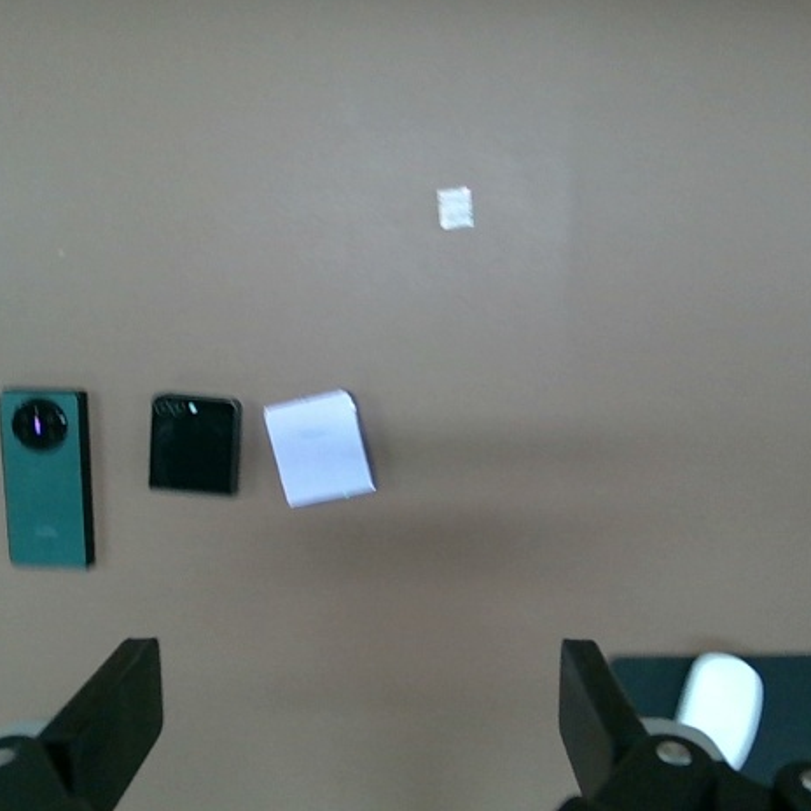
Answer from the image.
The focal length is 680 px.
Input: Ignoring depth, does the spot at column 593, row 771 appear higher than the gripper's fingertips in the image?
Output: No
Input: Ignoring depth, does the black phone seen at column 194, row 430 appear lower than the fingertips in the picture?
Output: No
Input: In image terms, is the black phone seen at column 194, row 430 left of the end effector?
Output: Yes
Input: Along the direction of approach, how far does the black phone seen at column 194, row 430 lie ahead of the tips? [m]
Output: Approx. 0.40 m
